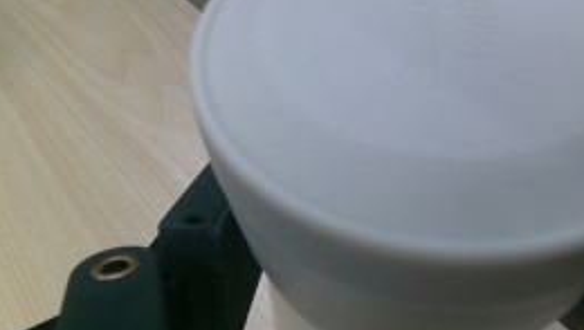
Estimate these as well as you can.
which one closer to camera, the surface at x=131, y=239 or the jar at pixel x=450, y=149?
jar at pixel x=450, y=149

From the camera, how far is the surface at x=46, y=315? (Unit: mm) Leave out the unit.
192

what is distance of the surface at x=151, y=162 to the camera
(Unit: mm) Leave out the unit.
232

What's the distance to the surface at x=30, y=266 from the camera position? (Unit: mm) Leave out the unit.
205

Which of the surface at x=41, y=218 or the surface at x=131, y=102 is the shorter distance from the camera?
surface at x=41, y=218

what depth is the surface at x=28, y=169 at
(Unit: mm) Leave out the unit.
235

